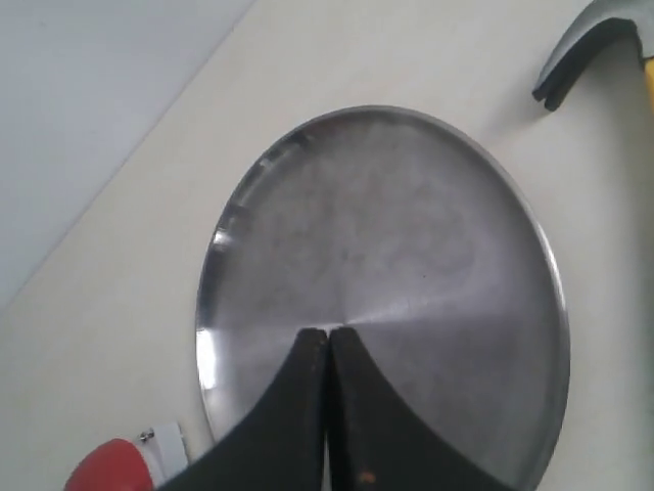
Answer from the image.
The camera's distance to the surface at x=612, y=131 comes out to 23.3 cm.
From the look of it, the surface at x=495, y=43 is 27.8 cm from the camera.
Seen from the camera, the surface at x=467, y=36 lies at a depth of 29.1 cm.
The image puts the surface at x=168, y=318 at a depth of 46.1 cm.
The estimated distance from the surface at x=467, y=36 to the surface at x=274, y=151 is 15.0 cm.
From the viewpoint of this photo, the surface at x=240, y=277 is 38.4 cm away.
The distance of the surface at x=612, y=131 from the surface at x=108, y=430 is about 50.2 cm.
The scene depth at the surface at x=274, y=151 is 36.5 cm.
